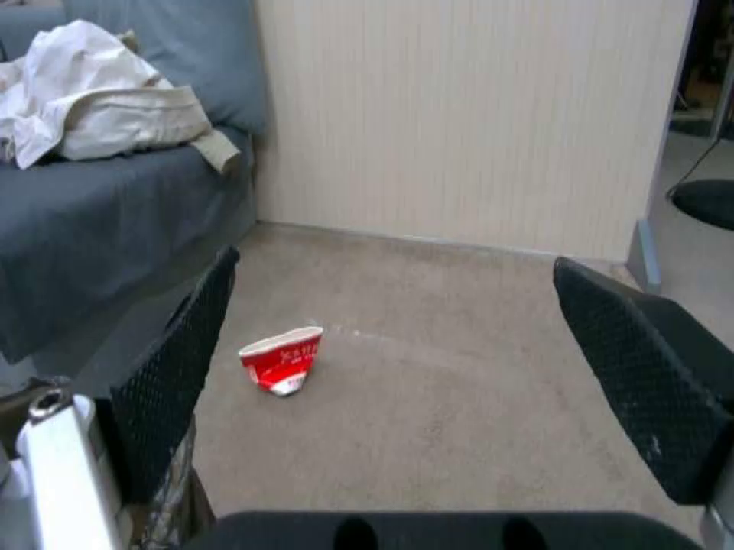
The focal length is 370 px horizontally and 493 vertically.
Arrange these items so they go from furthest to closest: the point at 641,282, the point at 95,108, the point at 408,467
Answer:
the point at 641,282 > the point at 95,108 > the point at 408,467

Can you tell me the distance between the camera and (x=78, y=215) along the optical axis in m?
0.696

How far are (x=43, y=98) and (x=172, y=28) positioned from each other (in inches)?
13.48

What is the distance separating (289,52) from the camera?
1.116 metres

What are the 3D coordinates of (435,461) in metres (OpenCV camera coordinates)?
(0.105, 0.221, 0.596)

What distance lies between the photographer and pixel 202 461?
2.030ft

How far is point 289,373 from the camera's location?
0.718 m

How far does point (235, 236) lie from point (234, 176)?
0.170 meters

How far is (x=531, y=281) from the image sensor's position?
3.263 ft

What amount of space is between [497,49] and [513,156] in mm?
215

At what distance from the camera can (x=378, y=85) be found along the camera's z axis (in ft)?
3.532

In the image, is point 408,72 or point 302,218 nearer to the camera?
point 408,72

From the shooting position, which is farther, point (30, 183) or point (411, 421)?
point (30, 183)

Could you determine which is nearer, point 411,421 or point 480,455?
point 480,455

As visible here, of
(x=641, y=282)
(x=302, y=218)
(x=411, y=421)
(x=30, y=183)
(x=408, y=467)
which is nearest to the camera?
(x=408, y=467)

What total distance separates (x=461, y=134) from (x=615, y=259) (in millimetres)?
507

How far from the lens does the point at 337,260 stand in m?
1.117

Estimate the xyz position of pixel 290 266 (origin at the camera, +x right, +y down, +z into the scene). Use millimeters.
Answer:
(-227, -19, 1093)

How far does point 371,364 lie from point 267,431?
0.745ft

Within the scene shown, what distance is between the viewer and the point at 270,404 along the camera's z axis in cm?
69.9

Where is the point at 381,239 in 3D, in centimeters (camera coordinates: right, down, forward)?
(3.8, -8.8, 121.4)

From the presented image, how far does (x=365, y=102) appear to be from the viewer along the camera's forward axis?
1.103 m

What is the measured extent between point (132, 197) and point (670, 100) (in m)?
1.265
